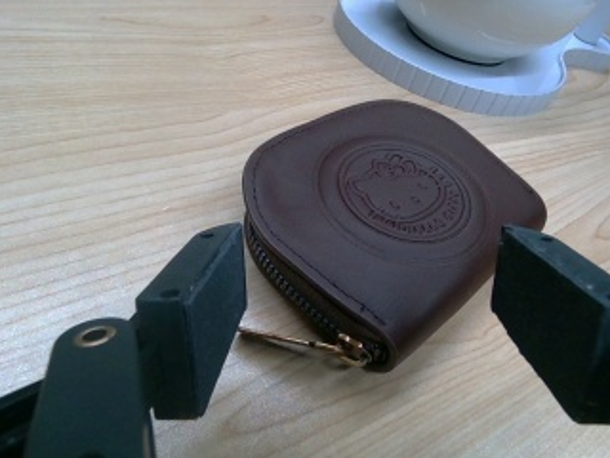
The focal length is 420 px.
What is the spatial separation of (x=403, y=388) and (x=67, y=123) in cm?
16.5

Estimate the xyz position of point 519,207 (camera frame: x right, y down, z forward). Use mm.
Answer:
(82, -8, 152)

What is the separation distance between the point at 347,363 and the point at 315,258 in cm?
3.2

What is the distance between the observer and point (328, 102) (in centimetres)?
22.3

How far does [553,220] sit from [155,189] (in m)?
0.181

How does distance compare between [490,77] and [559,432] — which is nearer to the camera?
[559,432]

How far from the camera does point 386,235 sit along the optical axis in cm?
13.3

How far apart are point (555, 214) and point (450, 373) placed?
11.3 centimetres

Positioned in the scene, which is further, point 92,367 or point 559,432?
point 559,432

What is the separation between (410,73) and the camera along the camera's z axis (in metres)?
0.242

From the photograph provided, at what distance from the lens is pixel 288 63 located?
0.241m

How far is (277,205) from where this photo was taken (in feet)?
0.437

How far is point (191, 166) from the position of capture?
172 mm

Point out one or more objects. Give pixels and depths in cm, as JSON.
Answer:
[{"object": "brown zipped coin pouch", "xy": [393, 216], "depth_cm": 13.8}]

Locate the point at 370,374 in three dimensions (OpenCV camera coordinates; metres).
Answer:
(0.021, 0.046, 0.129)

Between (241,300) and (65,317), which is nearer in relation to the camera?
(241,300)

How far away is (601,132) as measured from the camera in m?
0.263

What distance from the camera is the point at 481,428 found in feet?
0.407
